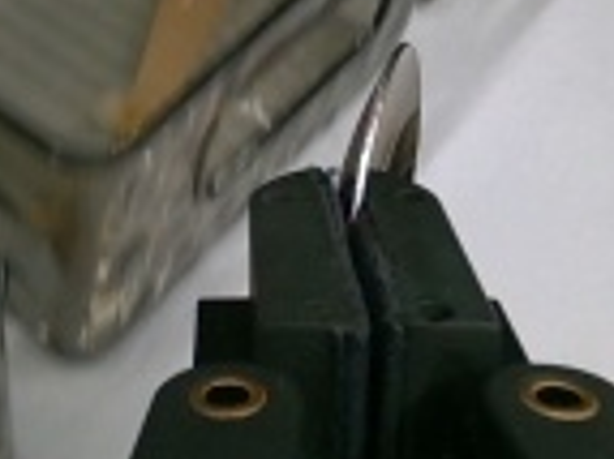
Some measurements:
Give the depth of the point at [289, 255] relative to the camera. In this image, the depth of the point at [289, 255] is roughly 9.2 centimetres.
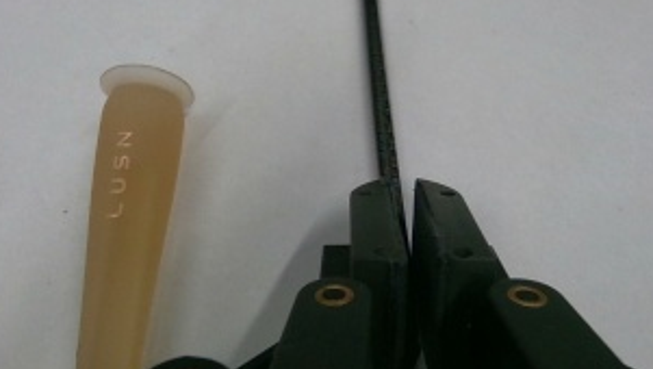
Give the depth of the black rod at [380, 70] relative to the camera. In this image, the depth of the black rod at [380, 70] is roughly 13.0 centimetres.
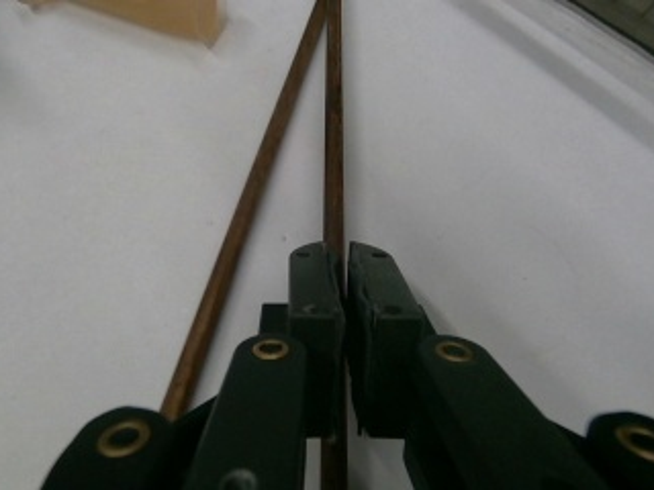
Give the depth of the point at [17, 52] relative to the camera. In this image, the depth of the point at [17, 52] is roughly 15.2 centimetres.
